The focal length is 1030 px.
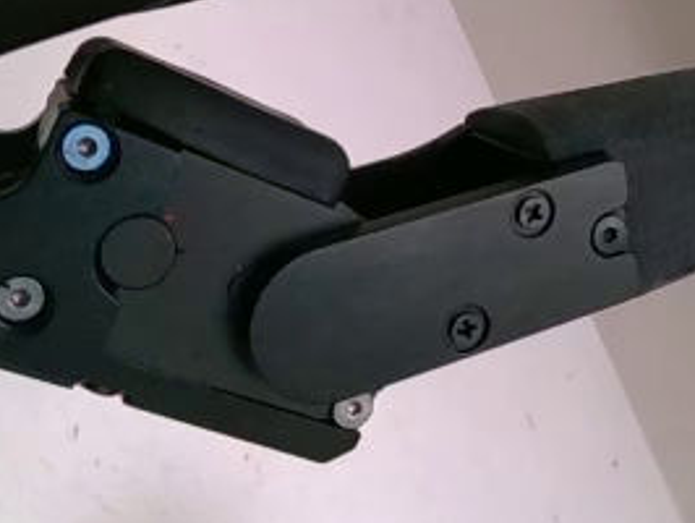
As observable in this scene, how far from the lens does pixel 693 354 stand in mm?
495

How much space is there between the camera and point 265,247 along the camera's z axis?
0.270ft

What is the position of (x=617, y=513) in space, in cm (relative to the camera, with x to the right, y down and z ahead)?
(11.0, 10.1, 42.8)

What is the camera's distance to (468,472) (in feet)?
1.15

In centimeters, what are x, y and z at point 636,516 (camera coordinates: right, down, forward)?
(12.1, 10.5, 44.1)

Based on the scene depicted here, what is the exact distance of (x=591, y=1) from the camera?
0.47 m

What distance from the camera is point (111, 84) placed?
7.8 centimetres

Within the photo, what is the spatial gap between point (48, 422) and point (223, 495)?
0.05 metres

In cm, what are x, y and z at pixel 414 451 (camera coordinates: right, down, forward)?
(2.1, 5.8, 33.0)

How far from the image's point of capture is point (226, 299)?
0.270ft

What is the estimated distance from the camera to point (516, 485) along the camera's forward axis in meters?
0.37

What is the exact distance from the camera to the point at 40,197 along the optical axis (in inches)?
2.96

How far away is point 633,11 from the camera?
0.47 metres
